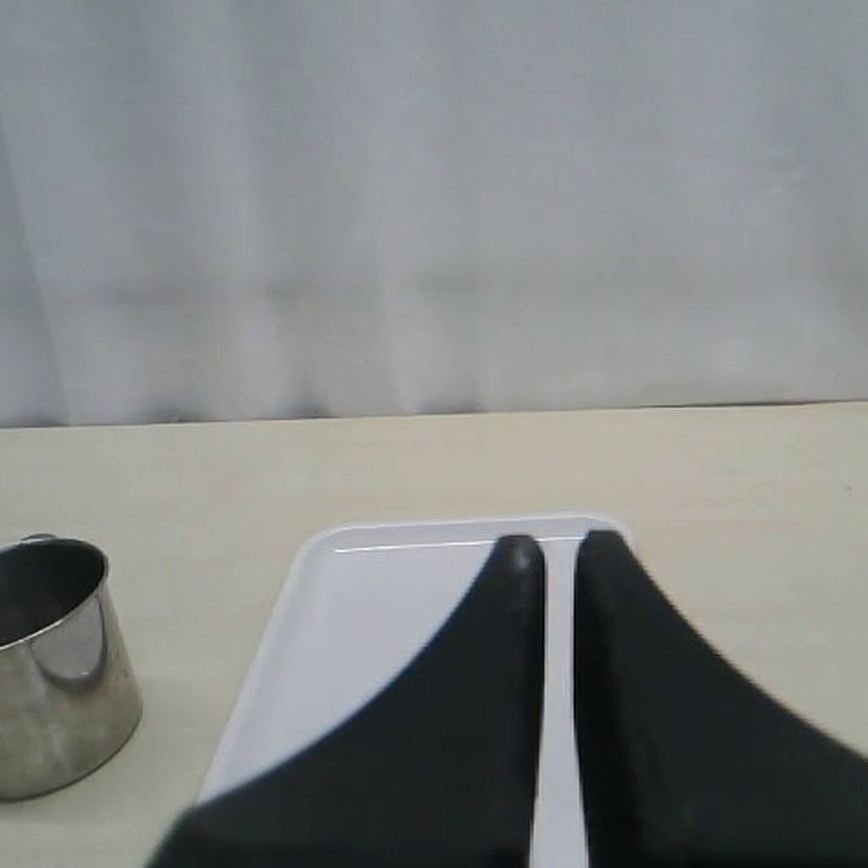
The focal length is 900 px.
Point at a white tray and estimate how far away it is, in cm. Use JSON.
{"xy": [370, 592], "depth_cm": 51.4}
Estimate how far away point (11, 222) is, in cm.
67.5
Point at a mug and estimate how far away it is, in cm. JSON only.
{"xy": [41, 684], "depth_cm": 36.8}
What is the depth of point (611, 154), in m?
0.65
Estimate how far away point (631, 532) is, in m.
0.56
